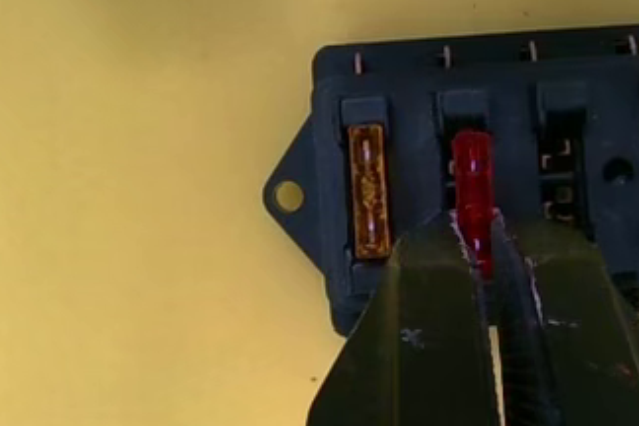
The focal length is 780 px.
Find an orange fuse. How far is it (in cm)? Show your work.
Pixel: (367, 188)
Endpoints: (365, 125), (373, 259)
Size in the image = √((373 - 365)² + (259 - 125)²) = 134 px
Actual size ≈ 2.0 cm
Distance from the camera = focal length · actual size / size in the image = 780 · 2.0 / 134 = 11.6 cm
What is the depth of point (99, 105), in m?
0.14
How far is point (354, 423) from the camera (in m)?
0.06
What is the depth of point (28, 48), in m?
0.14
